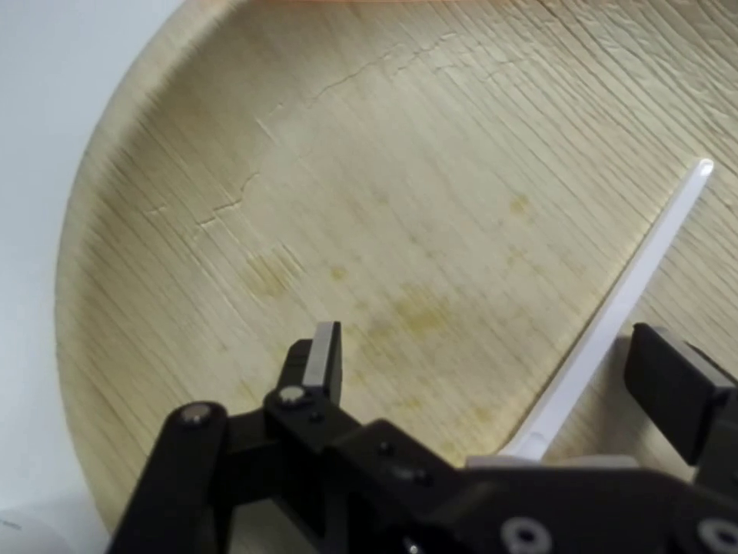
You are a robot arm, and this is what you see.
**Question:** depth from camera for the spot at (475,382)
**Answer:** Around 17.2 centimetres

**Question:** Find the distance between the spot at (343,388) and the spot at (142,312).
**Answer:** Around 6.4 centimetres

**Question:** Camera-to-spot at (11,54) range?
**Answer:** Around 19.0 centimetres

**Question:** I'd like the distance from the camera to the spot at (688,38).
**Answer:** Around 15.4 centimetres

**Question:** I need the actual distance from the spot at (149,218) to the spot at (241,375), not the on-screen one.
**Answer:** Around 5.4 centimetres

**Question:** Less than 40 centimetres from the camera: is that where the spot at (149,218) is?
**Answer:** Yes

